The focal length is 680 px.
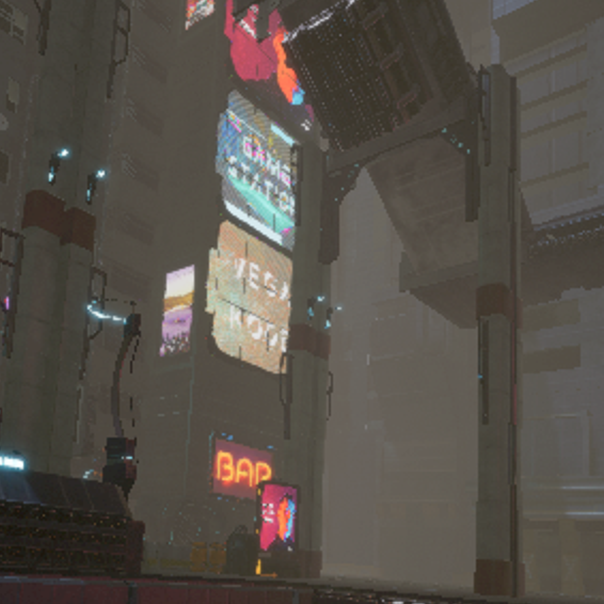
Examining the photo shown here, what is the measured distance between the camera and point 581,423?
4315cm

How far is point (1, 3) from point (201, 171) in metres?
11.4

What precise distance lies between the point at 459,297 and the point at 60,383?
22.1 metres

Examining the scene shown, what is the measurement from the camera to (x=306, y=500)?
86.9 feet

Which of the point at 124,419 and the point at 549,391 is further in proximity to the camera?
the point at 549,391

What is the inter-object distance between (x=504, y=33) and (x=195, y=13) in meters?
23.6

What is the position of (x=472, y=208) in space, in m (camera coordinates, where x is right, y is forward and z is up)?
(5.71, 27.38, 2.93)

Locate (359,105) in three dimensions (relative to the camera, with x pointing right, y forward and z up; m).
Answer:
(1.68, 27.31, 6.57)

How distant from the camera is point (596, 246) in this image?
31.7m

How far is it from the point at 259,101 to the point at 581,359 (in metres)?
24.2

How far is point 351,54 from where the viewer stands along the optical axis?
26383 mm

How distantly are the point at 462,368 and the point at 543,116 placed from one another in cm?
1814

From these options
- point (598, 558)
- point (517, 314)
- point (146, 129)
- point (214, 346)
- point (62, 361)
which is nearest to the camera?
point (62, 361)

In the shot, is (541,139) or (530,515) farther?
(541,139)

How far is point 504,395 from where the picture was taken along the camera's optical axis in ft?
77.9

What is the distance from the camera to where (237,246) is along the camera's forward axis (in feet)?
117

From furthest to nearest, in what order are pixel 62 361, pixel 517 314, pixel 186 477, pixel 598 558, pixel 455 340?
pixel 455 340
pixel 598 558
pixel 186 477
pixel 517 314
pixel 62 361

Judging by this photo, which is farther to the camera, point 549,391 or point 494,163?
point 549,391

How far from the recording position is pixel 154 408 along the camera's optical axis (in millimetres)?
32046

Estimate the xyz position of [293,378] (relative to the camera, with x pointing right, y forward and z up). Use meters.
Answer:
(-0.45, 27.76, -3.20)

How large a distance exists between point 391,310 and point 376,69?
1434 inches

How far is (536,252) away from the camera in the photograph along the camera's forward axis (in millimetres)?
32886

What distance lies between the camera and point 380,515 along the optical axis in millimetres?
57022
